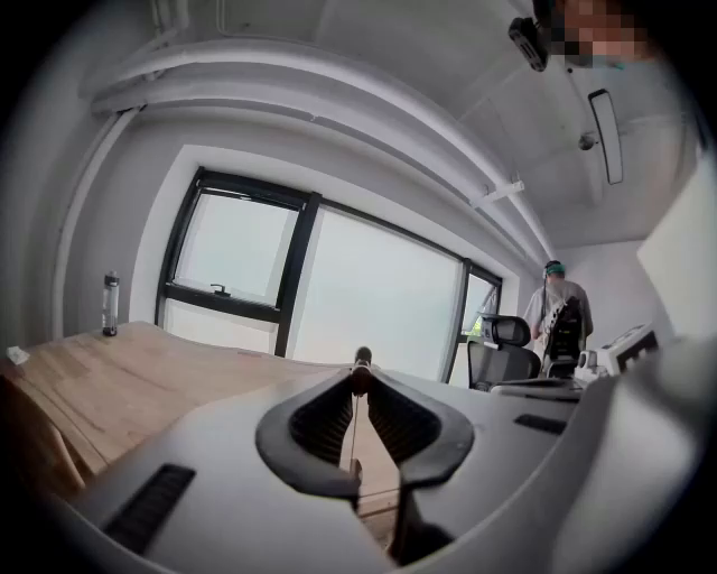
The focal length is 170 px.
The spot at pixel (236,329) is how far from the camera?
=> 0.997m
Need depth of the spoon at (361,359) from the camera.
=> 0.111m
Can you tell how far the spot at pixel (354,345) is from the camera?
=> 1.322m
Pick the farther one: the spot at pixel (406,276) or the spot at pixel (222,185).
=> the spot at pixel (406,276)
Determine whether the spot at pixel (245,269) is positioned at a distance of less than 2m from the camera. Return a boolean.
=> true
